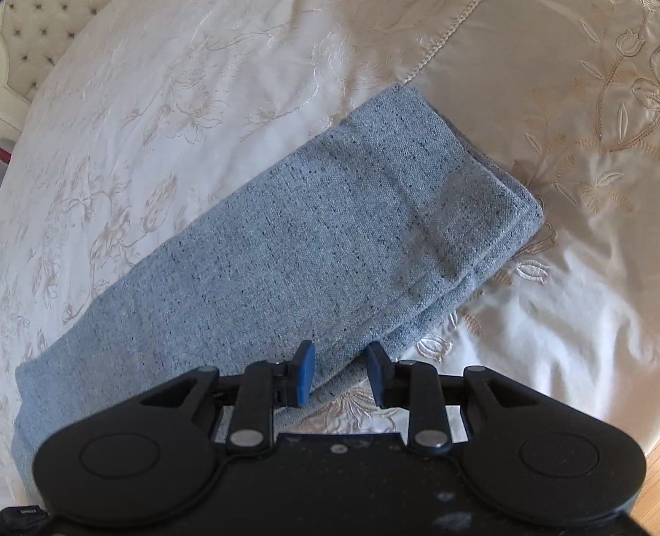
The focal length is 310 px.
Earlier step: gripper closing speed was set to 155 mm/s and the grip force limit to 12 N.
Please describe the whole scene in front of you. A folded piece of speckled grey-blue fabric lies on a shiny cream bedspread with embroidered flowers and leaves. My black gripper with blue-lined fingertips is at the bottom of the view. Part of a tufted, cream-coloured panel shows in the top left corner.
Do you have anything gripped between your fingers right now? No, my fingers are apart and nothing looks clamped between them.
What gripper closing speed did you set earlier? I set the gripper closing speed to 155 mm/s.
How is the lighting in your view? Soft and fairly bright
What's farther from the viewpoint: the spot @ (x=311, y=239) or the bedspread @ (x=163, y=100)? bedspread
